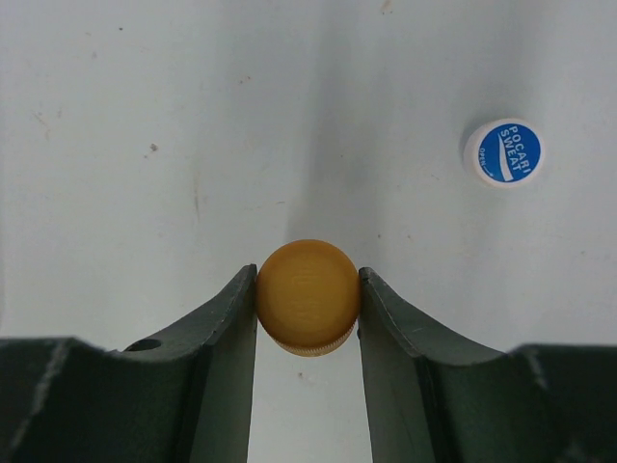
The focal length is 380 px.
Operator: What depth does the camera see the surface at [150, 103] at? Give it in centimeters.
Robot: Its depth is about 19.5 centimeters.
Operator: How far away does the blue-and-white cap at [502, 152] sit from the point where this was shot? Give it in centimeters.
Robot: Estimated at 15.9 centimeters.
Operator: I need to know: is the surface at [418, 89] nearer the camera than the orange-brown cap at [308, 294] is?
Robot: nope
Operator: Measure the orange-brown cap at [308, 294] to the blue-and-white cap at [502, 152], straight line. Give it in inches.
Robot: They're about 4.1 inches apart.
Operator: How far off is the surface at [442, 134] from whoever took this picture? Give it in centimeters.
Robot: Approximately 17.5 centimeters.
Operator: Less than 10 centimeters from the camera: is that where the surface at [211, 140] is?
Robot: nope
